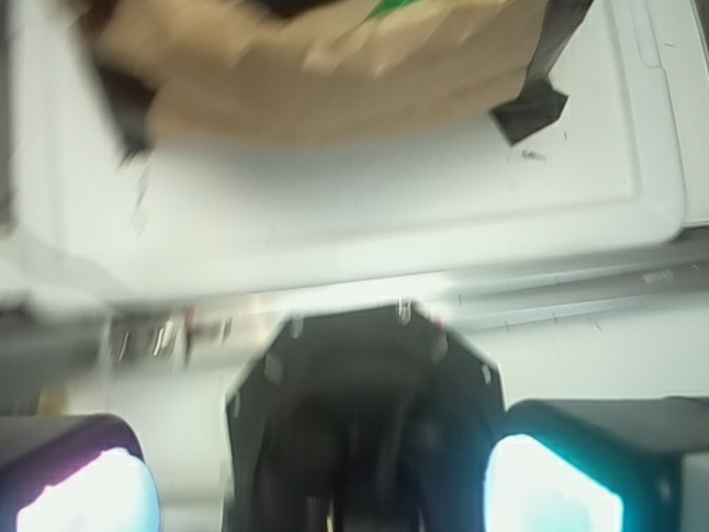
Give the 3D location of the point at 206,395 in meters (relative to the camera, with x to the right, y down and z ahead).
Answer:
(-0.086, 0.076, 0.262)

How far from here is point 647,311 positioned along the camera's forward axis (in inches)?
10.79

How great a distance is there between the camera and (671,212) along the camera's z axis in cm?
27.7

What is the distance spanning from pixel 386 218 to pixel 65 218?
19.3 cm

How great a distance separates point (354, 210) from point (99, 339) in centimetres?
16.9

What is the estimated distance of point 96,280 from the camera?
261 mm

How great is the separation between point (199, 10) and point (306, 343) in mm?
161

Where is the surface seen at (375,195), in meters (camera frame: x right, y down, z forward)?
(0.012, -0.040, 0.269)

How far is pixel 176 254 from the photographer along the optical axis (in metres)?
0.263

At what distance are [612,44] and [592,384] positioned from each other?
0.198 meters

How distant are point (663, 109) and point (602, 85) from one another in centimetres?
3.9

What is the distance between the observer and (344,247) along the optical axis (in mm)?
267

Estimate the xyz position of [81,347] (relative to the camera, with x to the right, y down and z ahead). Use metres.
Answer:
(-0.163, 0.049, 0.259)

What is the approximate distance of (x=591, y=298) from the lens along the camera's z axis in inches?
10.74

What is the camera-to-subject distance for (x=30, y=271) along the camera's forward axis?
26.0 centimetres

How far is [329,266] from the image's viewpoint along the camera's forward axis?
0.266 m

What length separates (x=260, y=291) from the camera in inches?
10.38

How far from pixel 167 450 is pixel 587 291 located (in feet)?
0.852
